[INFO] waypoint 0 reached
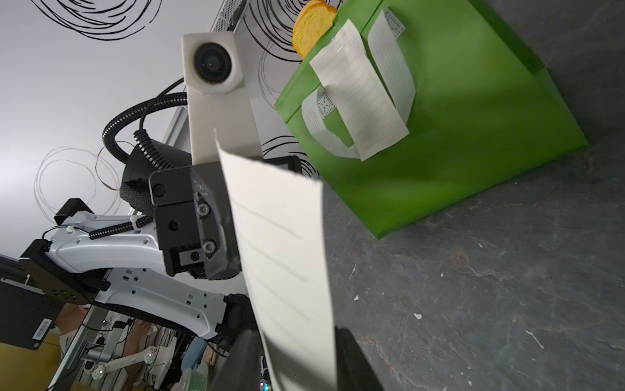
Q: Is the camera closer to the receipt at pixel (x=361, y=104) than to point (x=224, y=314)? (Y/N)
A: Y
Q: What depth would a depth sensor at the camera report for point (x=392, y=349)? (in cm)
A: 35.6
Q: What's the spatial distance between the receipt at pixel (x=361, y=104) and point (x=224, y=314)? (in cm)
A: 40.4
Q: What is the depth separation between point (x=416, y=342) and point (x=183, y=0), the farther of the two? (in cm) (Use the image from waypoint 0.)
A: 29.5
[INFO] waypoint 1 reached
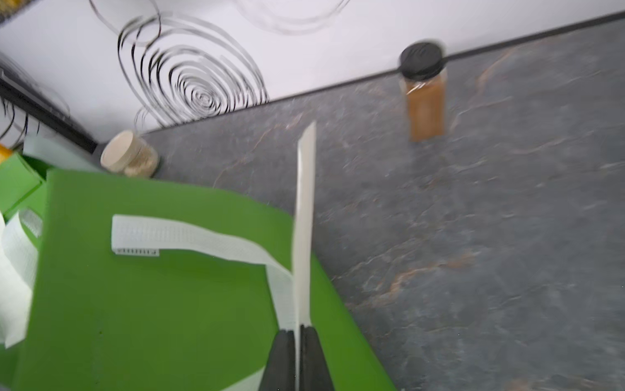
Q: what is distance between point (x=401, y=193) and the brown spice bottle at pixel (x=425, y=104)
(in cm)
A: 9.7
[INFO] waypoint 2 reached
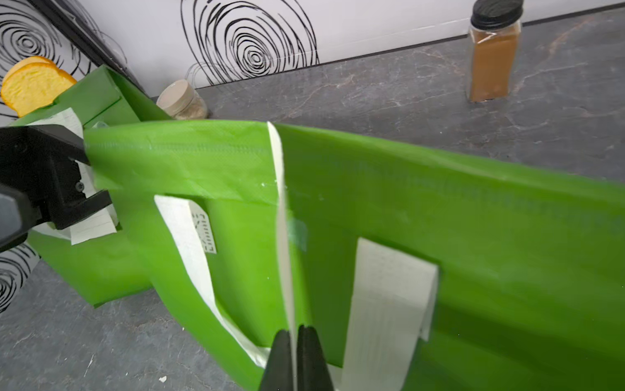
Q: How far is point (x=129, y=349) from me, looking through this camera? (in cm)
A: 37.3
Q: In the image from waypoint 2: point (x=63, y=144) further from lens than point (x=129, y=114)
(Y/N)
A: N
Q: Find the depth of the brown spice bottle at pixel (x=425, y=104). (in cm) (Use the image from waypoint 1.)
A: 30.8
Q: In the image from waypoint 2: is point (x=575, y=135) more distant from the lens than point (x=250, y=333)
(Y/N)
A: Y
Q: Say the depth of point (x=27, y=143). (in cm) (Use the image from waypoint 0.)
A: 61.0
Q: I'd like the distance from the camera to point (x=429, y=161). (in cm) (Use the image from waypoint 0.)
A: 31.4
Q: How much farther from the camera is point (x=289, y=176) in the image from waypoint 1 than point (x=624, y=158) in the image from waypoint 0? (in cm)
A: 17.0
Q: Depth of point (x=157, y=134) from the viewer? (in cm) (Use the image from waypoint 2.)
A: 12.8
